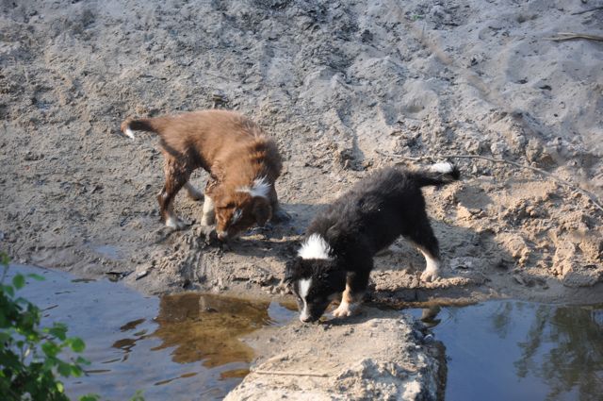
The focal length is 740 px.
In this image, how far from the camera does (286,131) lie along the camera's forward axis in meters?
8.80

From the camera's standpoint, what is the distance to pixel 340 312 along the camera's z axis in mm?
6215

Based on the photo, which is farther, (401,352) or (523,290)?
(523,290)

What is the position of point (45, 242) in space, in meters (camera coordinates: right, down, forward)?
(-2.60, 0.42, 7.50)

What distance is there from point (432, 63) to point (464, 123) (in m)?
1.12

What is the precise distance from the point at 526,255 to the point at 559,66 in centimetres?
293

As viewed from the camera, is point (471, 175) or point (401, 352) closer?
point (401, 352)

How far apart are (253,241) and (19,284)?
4361 mm

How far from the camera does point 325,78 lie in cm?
926

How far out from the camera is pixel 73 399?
17.8ft

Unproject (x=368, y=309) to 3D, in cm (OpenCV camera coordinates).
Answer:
(58, 93, 632)

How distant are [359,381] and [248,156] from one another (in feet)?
10.1

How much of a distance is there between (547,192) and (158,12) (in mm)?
5696

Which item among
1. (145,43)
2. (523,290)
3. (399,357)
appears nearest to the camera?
(399,357)

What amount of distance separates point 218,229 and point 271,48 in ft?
11.2

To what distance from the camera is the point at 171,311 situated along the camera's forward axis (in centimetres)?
663

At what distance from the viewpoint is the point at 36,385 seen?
139 inches

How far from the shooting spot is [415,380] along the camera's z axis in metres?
5.18

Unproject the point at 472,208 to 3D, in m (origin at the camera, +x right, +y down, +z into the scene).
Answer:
(1.80, 0.09, 7.75)

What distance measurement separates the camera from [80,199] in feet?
26.5

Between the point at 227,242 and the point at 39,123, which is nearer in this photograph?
the point at 227,242

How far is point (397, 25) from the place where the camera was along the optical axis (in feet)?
32.3

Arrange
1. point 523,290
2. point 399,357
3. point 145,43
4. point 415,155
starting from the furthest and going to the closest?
1. point 145,43
2. point 415,155
3. point 523,290
4. point 399,357
